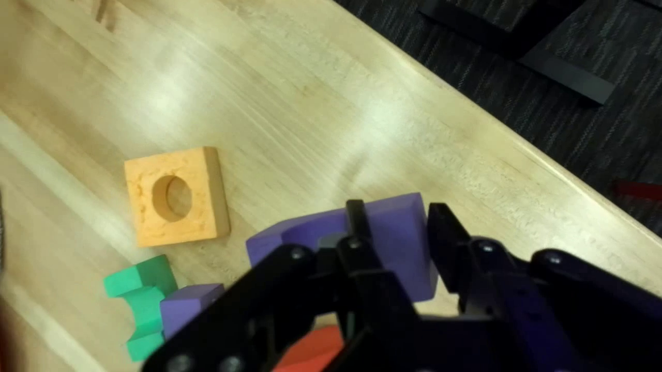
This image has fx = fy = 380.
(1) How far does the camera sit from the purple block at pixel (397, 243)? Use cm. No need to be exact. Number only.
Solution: 15
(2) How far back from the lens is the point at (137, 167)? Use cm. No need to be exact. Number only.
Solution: 32
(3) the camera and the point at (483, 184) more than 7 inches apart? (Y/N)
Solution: Y
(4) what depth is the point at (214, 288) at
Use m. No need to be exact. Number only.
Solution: 0.32
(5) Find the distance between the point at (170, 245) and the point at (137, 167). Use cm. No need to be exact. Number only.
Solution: 7
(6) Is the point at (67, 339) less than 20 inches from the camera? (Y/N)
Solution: Y
